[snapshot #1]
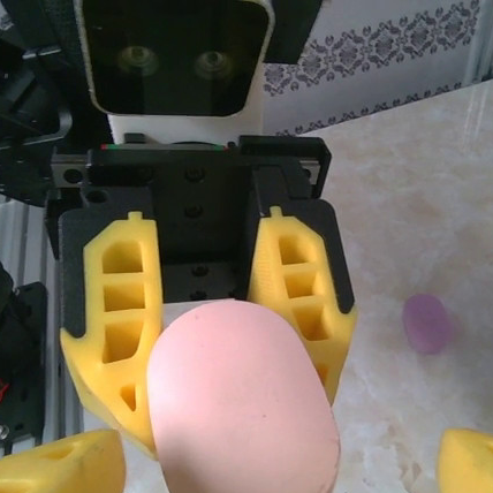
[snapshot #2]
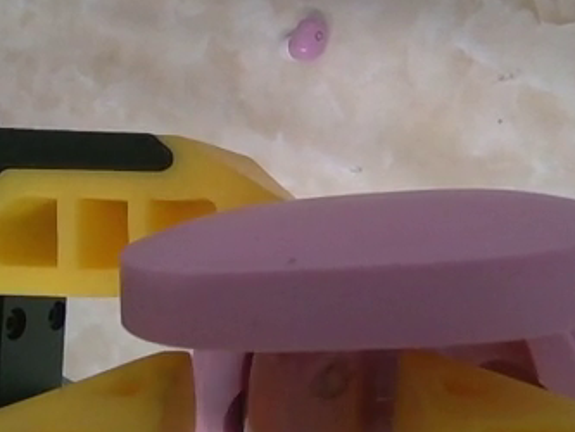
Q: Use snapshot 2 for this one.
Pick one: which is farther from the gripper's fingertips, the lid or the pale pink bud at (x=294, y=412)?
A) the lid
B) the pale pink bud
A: A) the lid
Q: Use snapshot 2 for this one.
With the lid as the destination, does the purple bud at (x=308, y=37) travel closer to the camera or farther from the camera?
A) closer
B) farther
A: A) closer
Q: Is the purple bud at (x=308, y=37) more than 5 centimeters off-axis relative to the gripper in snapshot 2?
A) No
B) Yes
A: A) No
